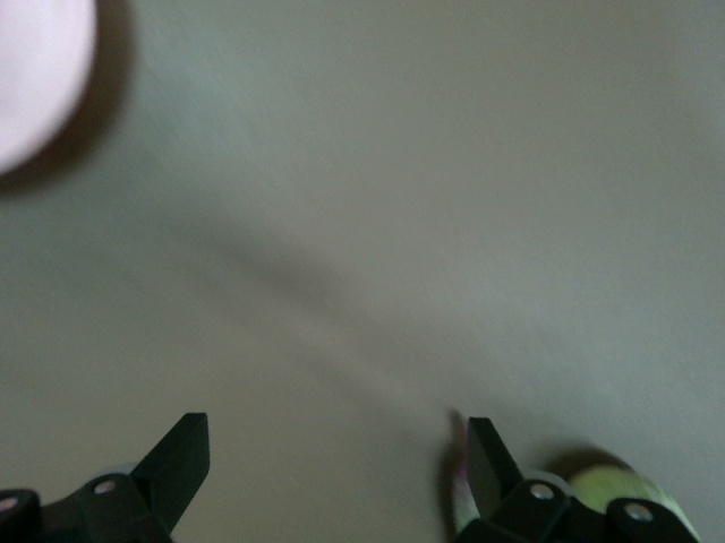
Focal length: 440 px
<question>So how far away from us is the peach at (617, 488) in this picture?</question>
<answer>0.264 meters</answer>
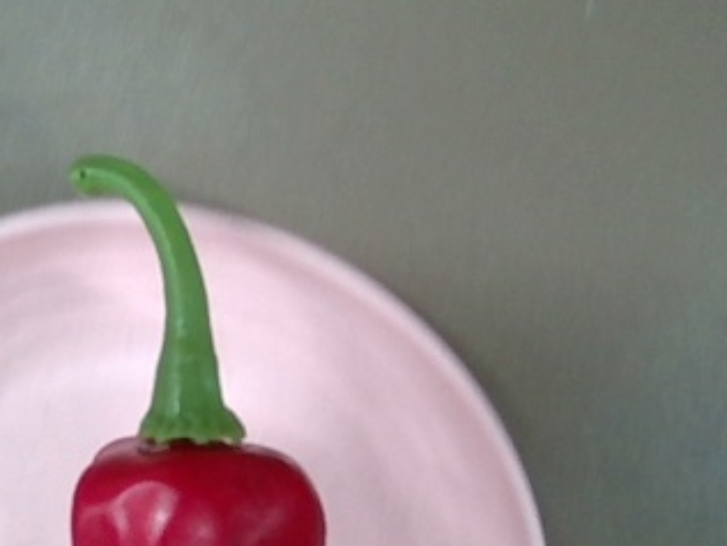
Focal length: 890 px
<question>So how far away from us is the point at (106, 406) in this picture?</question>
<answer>0.213 meters</answer>
